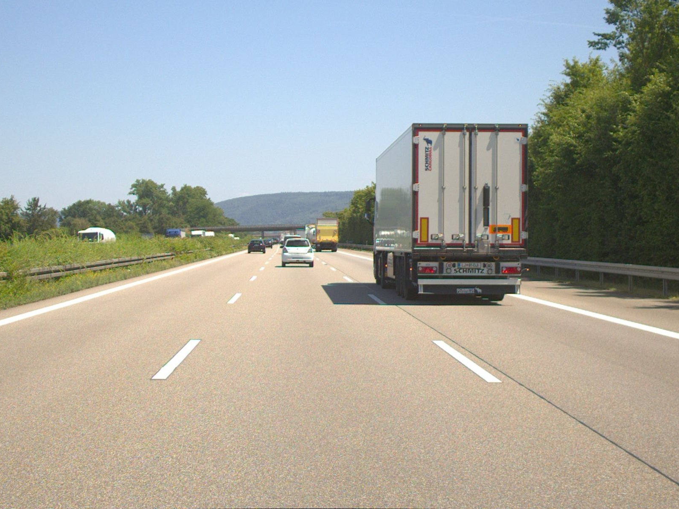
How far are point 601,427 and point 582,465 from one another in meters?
1.95

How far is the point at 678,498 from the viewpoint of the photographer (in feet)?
28.2

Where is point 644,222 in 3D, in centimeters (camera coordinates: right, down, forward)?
(1077, -111, 5158)

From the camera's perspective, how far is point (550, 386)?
591 inches

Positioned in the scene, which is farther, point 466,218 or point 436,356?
point 466,218

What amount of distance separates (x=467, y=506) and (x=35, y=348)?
1200 cm

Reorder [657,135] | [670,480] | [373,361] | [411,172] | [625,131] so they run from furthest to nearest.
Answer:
[625,131] > [657,135] > [411,172] > [373,361] > [670,480]

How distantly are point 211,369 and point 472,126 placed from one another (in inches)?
632

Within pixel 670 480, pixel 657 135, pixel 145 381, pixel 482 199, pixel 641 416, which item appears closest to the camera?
pixel 670 480

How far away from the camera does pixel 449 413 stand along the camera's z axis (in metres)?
12.5

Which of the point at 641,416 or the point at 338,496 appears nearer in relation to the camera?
the point at 338,496

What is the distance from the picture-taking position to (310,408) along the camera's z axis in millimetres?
12895

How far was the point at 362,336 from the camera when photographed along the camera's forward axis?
72.5 feet

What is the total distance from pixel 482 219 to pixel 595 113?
26926 millimetres

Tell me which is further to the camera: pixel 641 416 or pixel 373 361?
pixel 373 361

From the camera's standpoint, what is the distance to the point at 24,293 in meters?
31.6

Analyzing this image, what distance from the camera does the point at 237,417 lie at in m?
12.2

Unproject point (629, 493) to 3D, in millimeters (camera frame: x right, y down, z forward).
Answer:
(1734, 1425, 8752)

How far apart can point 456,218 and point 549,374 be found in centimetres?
1532

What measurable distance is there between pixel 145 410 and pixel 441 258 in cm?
2166

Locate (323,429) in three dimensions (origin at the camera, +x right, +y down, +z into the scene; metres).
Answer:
(-0.13, 1.37, 11.45)

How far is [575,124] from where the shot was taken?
59366mm

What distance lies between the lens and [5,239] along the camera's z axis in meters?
31.5
